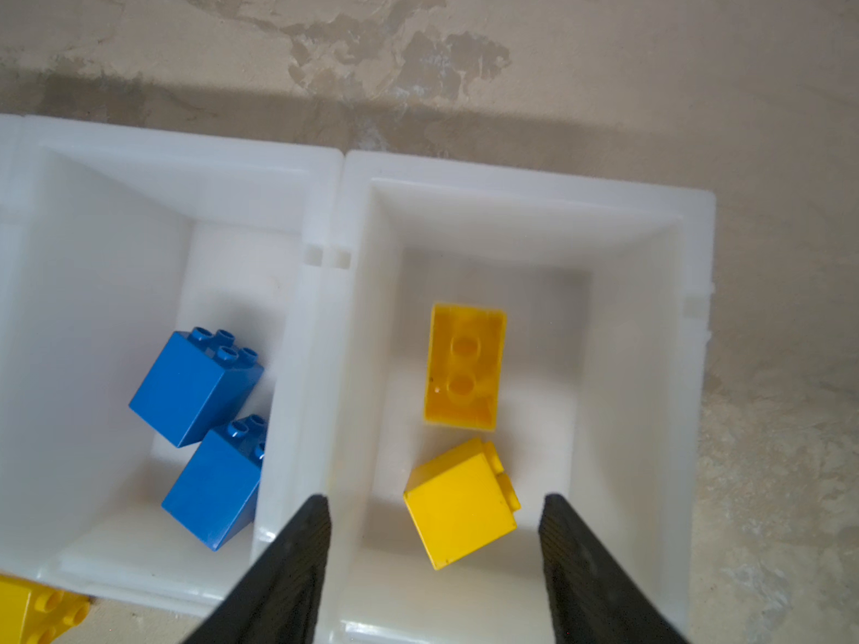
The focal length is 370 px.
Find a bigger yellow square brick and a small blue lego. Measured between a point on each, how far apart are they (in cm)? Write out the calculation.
Bigger yellow square brick: at (461, 501), depth ≈ 15.4 cm
Small blue lego: at (202, 378), depth ≈ 16.5 cm
Offset in the image plane ≈ 12.4 cm
Depth offset = 16.5 - 15.4 = 1.1 cm
Straight-line distance = sqrt(offset in the image plane^2 + depth offset^2) = sqrt(12.4^2 + 1.1^2) = 12.4 cm
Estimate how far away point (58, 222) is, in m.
0.140
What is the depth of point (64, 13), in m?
0.232
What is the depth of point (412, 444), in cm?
18.8
